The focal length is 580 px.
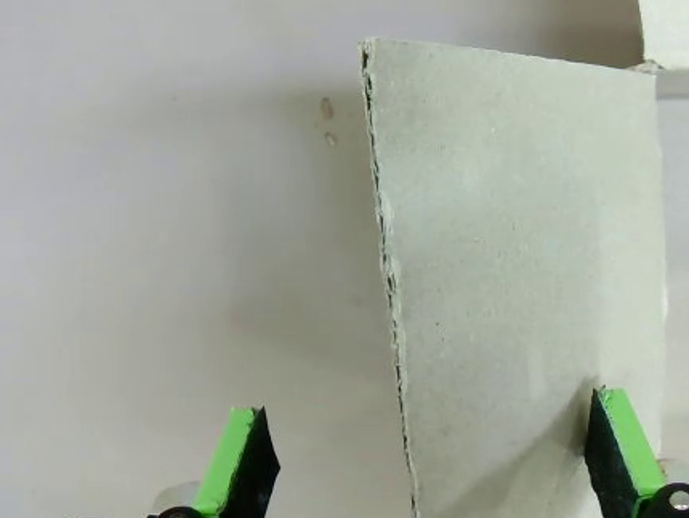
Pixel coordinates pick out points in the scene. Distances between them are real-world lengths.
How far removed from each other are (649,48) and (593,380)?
0.111 metres

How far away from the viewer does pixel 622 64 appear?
0.860ft

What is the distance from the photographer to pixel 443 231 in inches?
4.63

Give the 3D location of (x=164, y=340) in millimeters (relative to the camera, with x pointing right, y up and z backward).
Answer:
(-91, -41, -282)

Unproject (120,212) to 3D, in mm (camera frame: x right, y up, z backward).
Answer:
(-110, 22, -271)

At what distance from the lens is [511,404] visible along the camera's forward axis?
130mm

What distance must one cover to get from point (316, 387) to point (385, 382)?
35 mm

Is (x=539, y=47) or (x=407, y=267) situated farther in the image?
(x=539, y=47)

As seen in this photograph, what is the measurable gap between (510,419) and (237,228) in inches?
6.95

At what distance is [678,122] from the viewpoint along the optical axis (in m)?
0.261

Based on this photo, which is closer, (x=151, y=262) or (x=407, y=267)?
(x=407, y=267)

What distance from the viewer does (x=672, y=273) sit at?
27.4 centimetres

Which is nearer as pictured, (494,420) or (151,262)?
(494,420)

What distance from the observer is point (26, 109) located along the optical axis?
262 millimetres

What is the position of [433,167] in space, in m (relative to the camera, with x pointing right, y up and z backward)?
(0.018, 0.018, -0.115)

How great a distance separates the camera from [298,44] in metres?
0.259

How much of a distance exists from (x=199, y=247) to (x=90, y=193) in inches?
2.47

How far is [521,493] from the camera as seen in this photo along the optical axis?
134 millimetres

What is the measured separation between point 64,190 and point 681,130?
12.51 inches

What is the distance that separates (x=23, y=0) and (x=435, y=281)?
26.9cm

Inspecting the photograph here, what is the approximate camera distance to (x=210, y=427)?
290 millimetres
